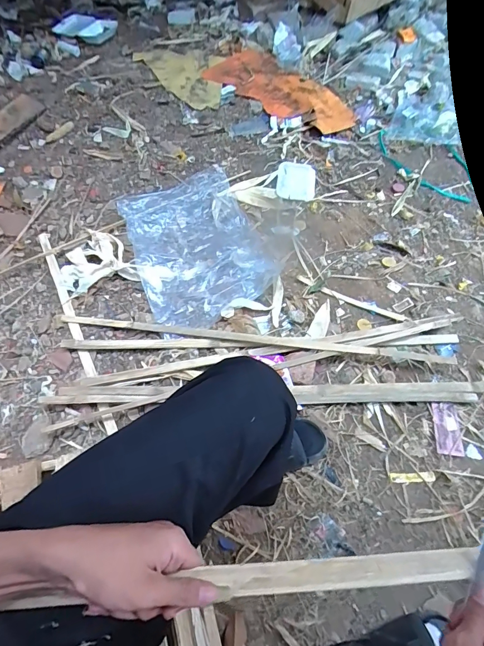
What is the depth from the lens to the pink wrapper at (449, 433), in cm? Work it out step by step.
Edges: (443, 403), (451, 456)
Real size parallel to the image plane ≈ 12.0 cm
Size in pixels = sqrt((451 - 443)^2 + (456 - 403)^2) = 54 px
Focal length ≈ 370 px
Depth = focal length * real size / size in pixels = 370 * 12.0 / 54 = 82.2 cm
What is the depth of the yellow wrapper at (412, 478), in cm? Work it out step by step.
Edges: (389, 478), (435, 477)
Real size parallel to the image plane ≈ 9.9 cm
Size in pixels = sqrt((435 - 389)^2 + (478 - 477)^2) = 46 px
Depth = focal length * real size / size in pixels = 370 * 9.9 / 46 = 79.6 cm
